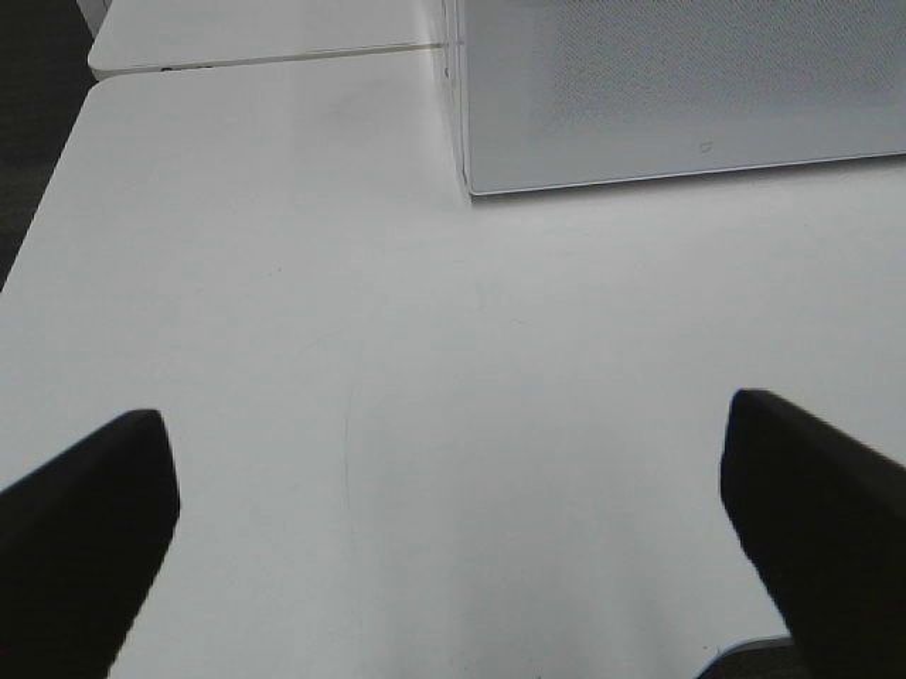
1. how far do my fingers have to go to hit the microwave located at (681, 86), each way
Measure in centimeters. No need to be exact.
right: 16 centimetres, up: 4 centimetres, forward: 38 centimetres
